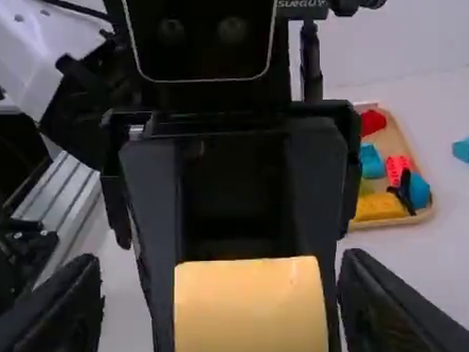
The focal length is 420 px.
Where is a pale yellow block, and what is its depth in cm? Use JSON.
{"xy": [247, 315], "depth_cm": 8.7}
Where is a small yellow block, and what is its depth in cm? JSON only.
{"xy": [379, 206], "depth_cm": 48.8}
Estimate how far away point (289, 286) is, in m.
0.089
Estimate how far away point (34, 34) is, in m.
0.251
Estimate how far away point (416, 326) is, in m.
0.060
